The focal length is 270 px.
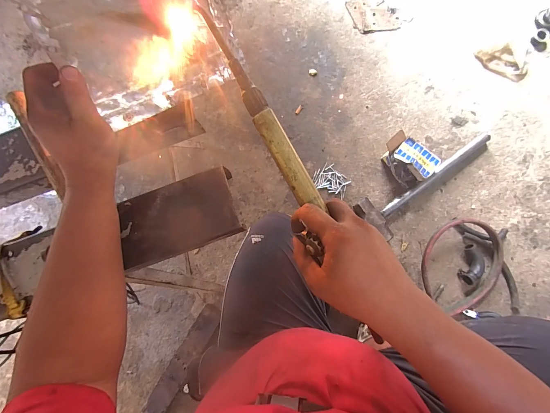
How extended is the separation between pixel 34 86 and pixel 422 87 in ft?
3.251

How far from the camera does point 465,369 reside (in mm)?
250

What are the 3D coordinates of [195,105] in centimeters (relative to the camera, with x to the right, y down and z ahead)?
(-27.8, -35.6, 94.1)

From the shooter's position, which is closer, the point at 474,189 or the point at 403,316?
the point at 403,316

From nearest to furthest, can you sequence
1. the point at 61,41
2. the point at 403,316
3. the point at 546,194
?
the point at 403,316 → the point at 61,41 → the point at 546,194

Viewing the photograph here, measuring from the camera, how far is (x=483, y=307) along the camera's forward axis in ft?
2.635

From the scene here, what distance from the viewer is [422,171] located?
778 mm

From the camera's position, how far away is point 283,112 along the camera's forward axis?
92.8cm

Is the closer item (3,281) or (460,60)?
(3,281)

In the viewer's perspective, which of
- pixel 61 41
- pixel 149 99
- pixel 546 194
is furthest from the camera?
pixel 546 194

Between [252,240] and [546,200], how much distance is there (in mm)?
920

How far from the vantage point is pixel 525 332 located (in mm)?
389

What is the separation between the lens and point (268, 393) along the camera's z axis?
12.47 inches

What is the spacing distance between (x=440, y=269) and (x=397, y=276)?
685 millimetres

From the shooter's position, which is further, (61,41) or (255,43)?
(255,43)

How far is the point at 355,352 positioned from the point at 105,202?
0.387 m

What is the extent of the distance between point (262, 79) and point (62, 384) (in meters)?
0.930

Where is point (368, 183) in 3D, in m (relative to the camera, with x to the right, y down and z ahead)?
(0.306, -0.077, 0.868)

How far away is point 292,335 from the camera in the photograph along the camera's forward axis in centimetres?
41.2

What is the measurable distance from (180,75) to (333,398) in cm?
47.0

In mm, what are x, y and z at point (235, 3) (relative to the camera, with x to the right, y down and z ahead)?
(-145, -753, 984)

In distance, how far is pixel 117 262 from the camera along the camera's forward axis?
349 mm

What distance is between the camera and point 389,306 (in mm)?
256
